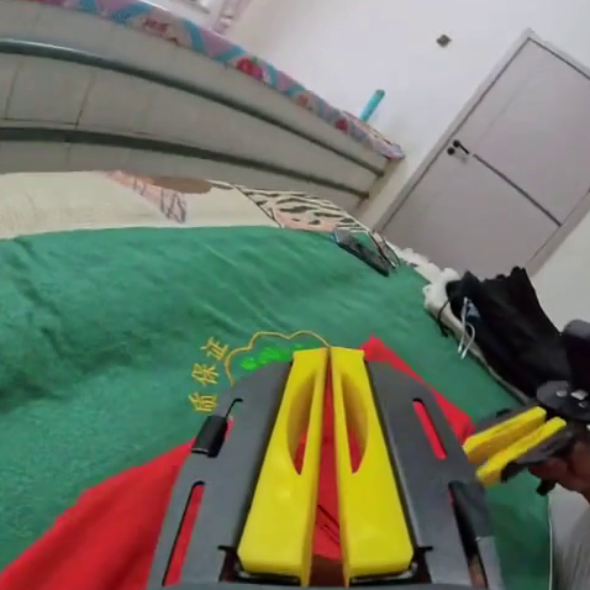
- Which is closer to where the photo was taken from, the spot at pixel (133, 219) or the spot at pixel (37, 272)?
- The spot at pixel (37, 272)
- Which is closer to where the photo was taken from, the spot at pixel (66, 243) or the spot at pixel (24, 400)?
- The spot at pixel (24, 400)
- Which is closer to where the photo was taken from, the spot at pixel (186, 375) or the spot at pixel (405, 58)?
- The spot at pixel (186, 375)
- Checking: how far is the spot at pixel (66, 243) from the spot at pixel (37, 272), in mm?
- 61 mm
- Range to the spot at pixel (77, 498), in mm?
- 169 mm
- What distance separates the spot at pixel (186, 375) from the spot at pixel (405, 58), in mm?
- 2898 mm
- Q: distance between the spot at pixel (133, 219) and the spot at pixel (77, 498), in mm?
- 393 mm
